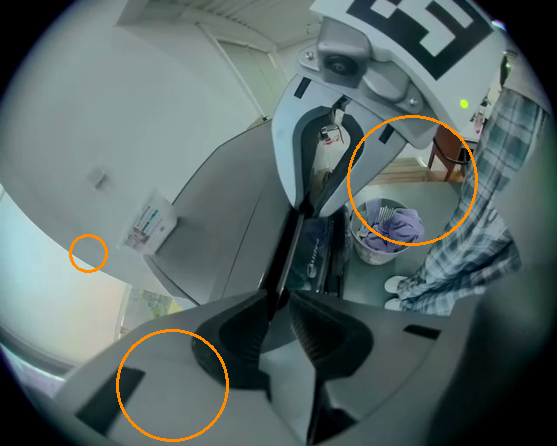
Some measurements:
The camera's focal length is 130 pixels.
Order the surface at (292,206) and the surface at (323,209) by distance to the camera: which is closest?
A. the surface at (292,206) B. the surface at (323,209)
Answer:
B
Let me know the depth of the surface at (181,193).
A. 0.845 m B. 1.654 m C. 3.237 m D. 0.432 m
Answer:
D
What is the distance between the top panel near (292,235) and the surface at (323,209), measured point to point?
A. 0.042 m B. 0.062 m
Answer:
A
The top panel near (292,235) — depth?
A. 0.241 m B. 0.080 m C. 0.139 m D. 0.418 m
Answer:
C
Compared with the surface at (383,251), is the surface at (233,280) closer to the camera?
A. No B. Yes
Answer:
B
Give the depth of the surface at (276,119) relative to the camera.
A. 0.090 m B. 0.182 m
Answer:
A
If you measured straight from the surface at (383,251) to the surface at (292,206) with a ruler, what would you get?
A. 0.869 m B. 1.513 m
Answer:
A
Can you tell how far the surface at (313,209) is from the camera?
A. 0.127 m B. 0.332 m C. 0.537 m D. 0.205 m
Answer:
A
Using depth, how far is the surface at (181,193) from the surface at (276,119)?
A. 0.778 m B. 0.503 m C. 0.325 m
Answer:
B
